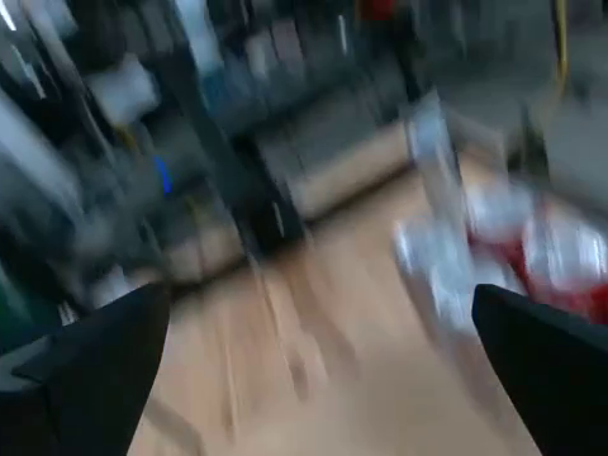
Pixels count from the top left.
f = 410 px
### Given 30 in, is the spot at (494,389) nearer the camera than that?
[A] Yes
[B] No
A

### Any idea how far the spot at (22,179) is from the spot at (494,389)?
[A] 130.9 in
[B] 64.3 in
A

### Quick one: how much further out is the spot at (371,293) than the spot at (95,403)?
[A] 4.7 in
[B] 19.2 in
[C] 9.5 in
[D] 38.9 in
B

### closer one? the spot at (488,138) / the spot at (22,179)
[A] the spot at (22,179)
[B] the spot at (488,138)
B

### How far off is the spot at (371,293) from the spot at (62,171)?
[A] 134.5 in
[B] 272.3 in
A

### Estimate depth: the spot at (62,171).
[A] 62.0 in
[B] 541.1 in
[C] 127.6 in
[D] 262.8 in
C

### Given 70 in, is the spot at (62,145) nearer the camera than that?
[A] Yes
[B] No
B

